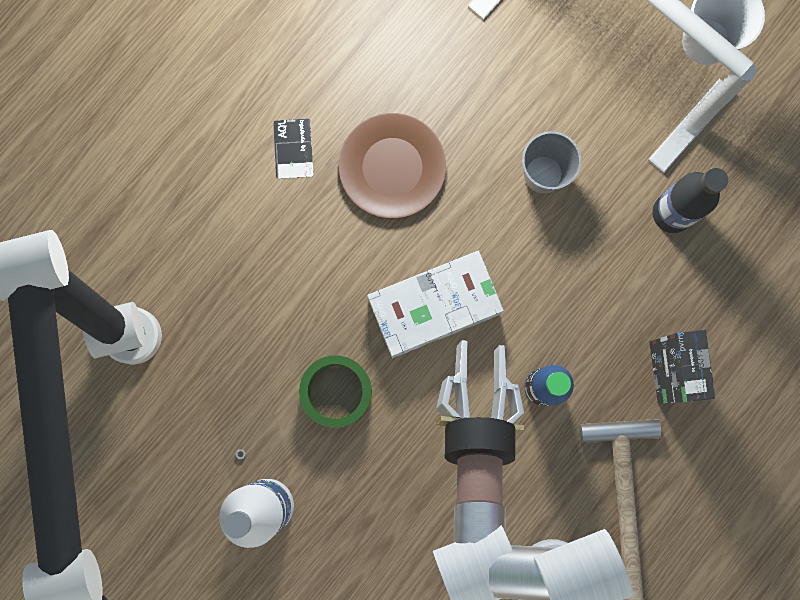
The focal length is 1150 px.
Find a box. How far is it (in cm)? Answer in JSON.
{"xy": [682, 367], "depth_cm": 148.1}
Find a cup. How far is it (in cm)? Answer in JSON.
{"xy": [550, 162], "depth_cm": 167.5}
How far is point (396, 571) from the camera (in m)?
1.62
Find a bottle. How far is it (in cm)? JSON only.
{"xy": [256, 512], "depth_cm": 139.7}
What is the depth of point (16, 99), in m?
1.69
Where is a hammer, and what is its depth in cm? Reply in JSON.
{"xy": [625, 484], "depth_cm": 160.6}
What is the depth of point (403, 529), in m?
1.62
